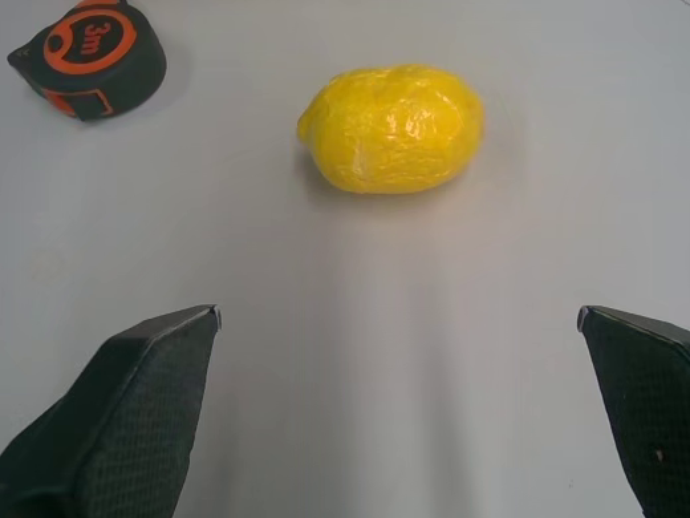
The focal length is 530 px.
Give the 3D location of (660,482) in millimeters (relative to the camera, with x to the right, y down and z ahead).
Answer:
(45, 32, 72)

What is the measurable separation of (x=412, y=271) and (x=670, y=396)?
0.489 feet

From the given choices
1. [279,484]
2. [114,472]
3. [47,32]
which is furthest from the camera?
[47,32]

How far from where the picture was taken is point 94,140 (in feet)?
0.86

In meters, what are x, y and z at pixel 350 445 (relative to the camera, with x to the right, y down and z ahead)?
(0.002, 0.068, 0.188)

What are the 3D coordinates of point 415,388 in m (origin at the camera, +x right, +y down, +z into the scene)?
(0.027, 0.049, 0.195)

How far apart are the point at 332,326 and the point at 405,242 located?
0.05 metres

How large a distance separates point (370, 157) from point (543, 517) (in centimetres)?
13.9

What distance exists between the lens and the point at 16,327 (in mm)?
219

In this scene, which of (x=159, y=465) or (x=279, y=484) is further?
(x=279, y=484)

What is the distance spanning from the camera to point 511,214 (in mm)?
226

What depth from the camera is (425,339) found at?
20.4 cm

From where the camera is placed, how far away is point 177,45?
0.29 m

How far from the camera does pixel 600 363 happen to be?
0.09 meters

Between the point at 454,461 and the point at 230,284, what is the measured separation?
0.11 metres

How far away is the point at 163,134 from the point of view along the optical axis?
261 millimetres

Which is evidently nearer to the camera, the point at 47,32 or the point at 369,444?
the point at 369,444

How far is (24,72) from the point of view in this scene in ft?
0.82

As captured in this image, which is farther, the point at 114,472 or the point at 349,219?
the point at 349,219

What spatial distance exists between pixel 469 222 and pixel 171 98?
162mm

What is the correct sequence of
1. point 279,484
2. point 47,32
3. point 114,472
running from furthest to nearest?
point 47,32 > point 279,484 > point 114,472

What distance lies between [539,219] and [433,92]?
0.07m

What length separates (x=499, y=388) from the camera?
0.19 meters
